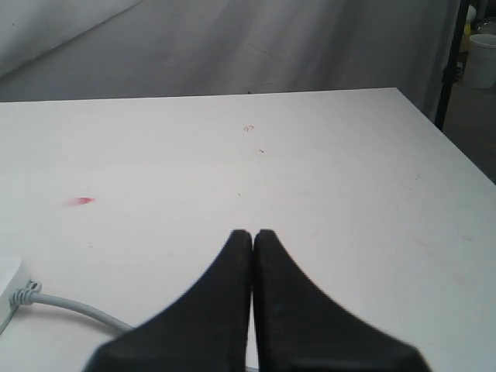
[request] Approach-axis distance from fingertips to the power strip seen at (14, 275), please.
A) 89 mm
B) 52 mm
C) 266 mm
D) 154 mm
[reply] D) 154 mm
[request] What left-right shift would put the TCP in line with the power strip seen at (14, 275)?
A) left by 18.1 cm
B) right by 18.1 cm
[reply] A) left by 18.1 cm
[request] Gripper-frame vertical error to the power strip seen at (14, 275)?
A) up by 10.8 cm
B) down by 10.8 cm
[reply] B) down by 10.8 cm
